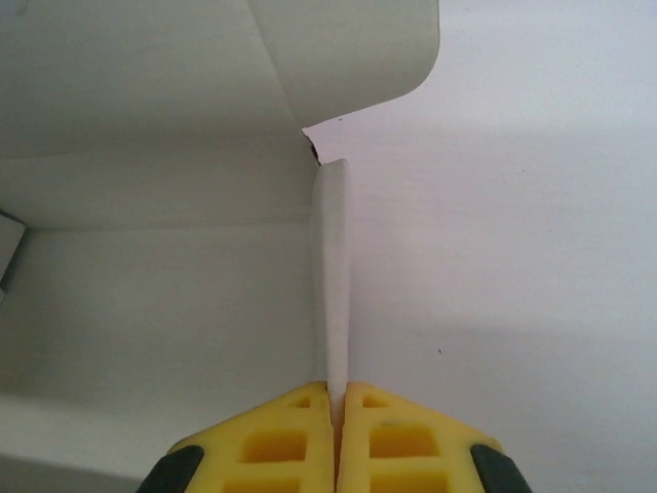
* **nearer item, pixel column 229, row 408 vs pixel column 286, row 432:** pixel column 286, row 432
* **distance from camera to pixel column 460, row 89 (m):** 0.175
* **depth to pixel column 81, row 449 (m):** 0.125
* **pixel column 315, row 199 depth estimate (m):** 0.131
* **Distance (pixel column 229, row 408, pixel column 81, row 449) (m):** 0.049
